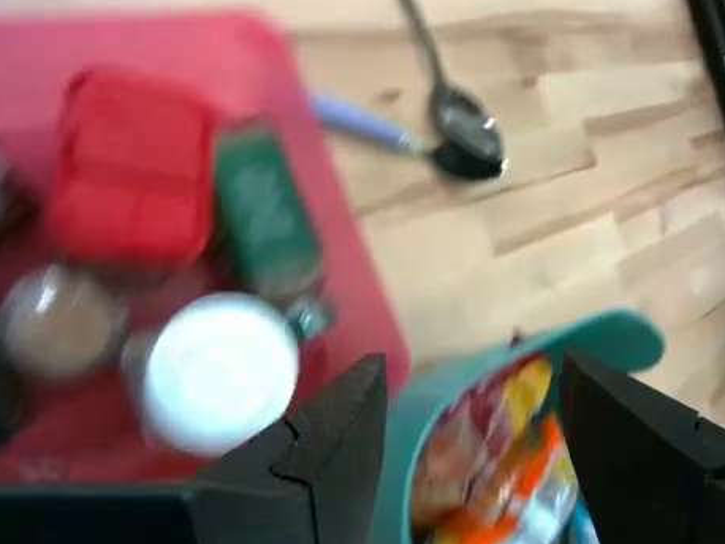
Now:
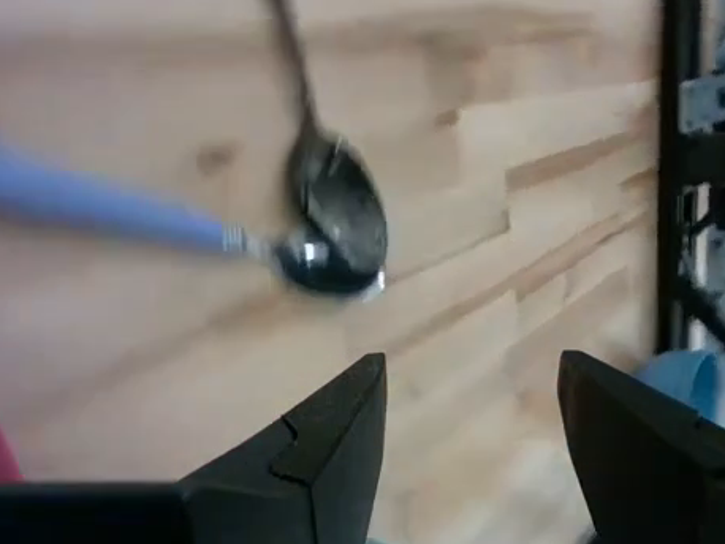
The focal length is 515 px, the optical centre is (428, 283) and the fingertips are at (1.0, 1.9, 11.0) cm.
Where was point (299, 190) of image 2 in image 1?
[439, 118]
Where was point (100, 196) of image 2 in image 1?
[333, 108]
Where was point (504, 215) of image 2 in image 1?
[588, 153]
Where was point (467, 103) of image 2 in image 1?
[543, 72]
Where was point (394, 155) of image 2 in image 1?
[498, 103]
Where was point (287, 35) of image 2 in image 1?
[419, 30]
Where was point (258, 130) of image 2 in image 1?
[410, 83]
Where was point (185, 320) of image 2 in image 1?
[381, 191]
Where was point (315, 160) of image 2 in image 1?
[447, 100]
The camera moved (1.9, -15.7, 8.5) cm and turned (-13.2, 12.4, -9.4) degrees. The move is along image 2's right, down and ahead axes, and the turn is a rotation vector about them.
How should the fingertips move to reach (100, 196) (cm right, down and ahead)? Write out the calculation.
In image 1: (333, 108)
Lens distortion: small
Corrected for the turn = (333, 108) rotated by (13.2, -12.4, 9.4) degrees = (239, -83)
Parallax in y = -83 − 196 = -279 px
Pixels from centre = -83 − 283 = -366 px
Depth = (focal length × move down − pixels from centre × move ahead) ÷ parallax = (515 × (-15.7) − (-366) × 8.5) ÷ (-279) = (-8085.5 − (-3111)) ÷ (-279) = -4974.5 ÷ (-279) = 17.8 cm
Right of the camera ≈ -11.5 cm
Down from the camera ≈ -3.0 cm
From the fingertips = (right, down, depth) − fingertips = (-11.5, -3.0, 17.8) − (1.0, 1.9, 11.0) = (-12.5, -4.9, 6.8) cm
Would closing now pinch that exact spot? no
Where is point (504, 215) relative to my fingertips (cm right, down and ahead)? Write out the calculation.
In image 1: (588, 153)
Lens distortion: small
Corrected for the turn = (588, 153) rotated by (13.2, -12.4, 9.4) degrees = (509, 48)
Parallax in y = 48 − 215 = -167 px
Pixels from centre = 48 − 283 = -235 px
Depth = (focal length × move down − pixels from centre × move ahead) ÷ parallax = (515 × (-15.7) − (-235) × 8.5) ÷ (-167) = (-8085.5 − (-1997.5)) ÷ (-167) = -6088 ÷ (-167) = 36.5 cm
Right of the camera = (x − centre x) × depth ÷ focal length = (504 − 428) × 36.5 ÷ 515 = 5.4 cm
Down from the camera = (y − centre y) × depth ÷ focal length = (215 − 283) × 36.5 ÷ 515 = -4.8 cm
From the fingertips = (right, down, depth) − fingertips = (5.4, -4.8, 36.5) − (1.0, 1.9, 11.0) = (4.4, -6.7, 25.5) cm
Would closing now pinch that exact spot? no
